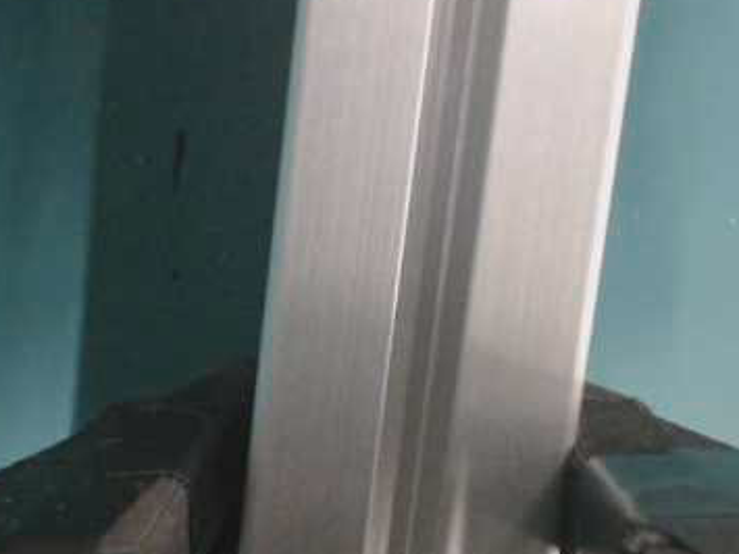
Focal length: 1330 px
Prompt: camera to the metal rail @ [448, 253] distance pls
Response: 5 inches

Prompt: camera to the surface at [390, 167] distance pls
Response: 5 inches

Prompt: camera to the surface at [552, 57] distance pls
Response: 4 inches

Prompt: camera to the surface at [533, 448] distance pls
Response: 5 inches

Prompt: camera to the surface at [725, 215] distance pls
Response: 7 inches

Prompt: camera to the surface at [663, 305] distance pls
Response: 7 inches

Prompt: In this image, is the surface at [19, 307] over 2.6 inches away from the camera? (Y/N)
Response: Y

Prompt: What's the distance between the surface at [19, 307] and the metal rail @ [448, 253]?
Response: 3 inches

